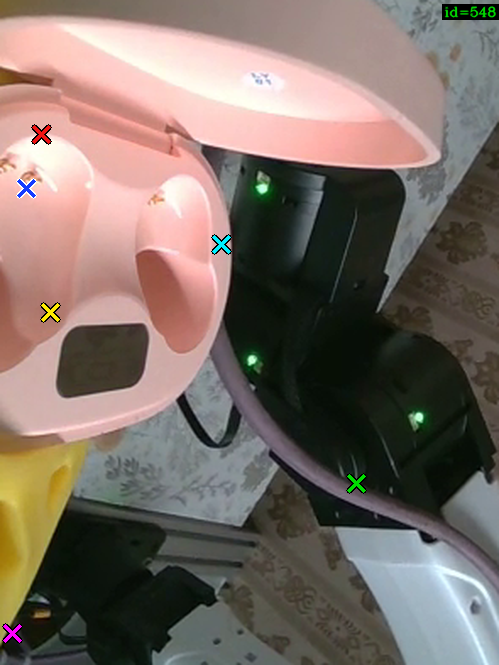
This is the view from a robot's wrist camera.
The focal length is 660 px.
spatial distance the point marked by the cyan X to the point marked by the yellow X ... 1.3 inches.
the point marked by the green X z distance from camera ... 10.4 inches.
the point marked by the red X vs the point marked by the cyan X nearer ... The point marked by the red X.
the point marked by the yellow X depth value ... 2.9 inches.
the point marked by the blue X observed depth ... 2.9 inches.
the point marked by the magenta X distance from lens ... 23.8 inches.
